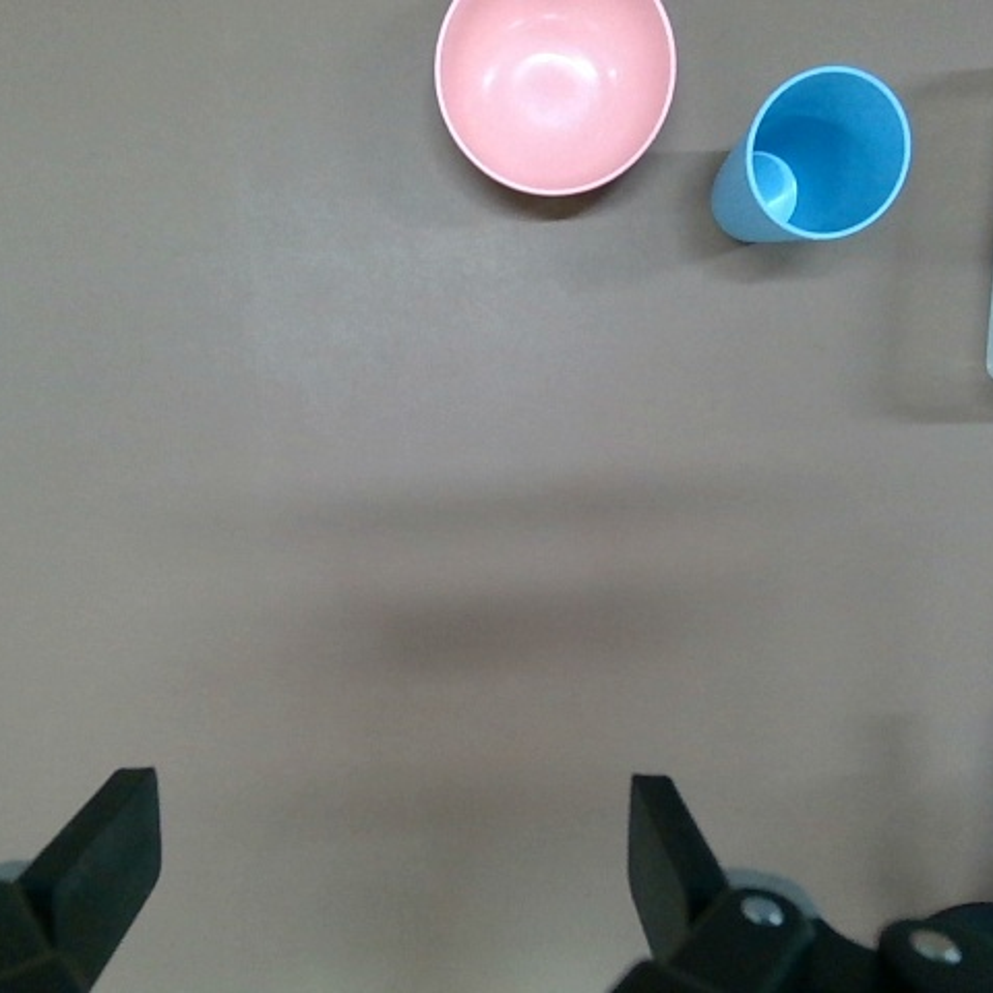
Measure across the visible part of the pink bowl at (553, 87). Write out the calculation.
Real span ≈ 13.2 cm
Edges: (439, 97), (671, 97)
Apparent span = 671 - 439 = 232 px
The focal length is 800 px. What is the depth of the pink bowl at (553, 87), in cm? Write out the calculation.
Depth = focal length × real span / apparent span = 800 × 13.2 / 232 = 45.5 cm
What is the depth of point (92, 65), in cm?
50.2
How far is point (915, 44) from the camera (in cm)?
49.4
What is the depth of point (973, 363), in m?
0.52
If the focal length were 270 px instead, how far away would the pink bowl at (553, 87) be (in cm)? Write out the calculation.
Depth = focal length × real span / apparent span = 270 × 13.2 / 232 = 15.4 cm
